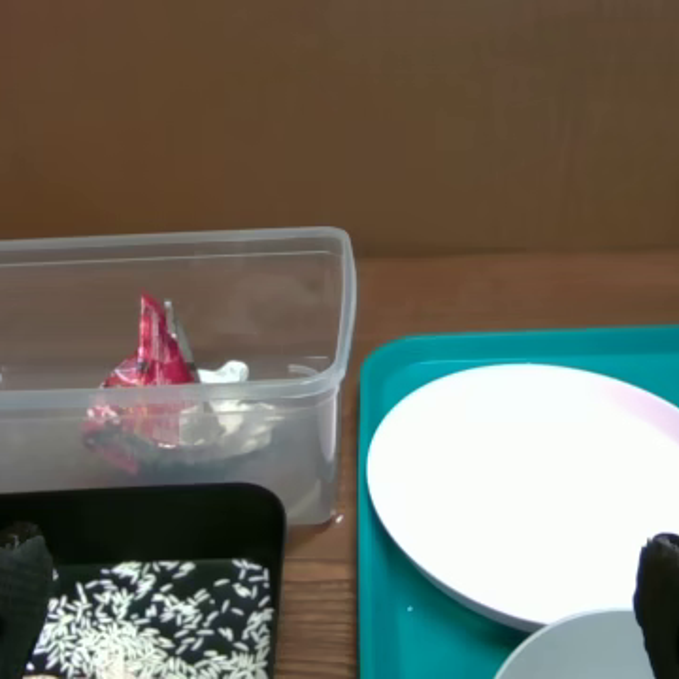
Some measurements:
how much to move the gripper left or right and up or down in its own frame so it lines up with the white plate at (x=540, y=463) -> Right by 4.2 in / down by 5.4 in
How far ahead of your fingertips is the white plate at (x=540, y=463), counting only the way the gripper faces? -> About 8.1 in
